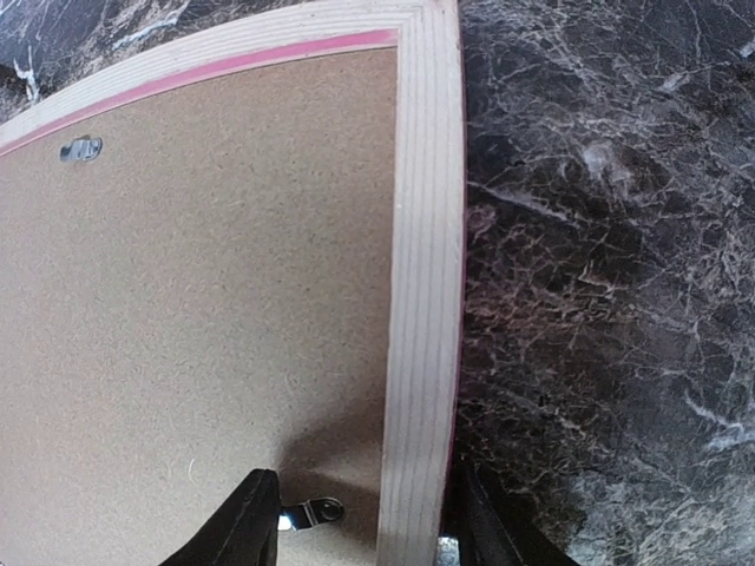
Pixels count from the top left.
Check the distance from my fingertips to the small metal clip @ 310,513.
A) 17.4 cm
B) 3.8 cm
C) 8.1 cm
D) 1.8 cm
D
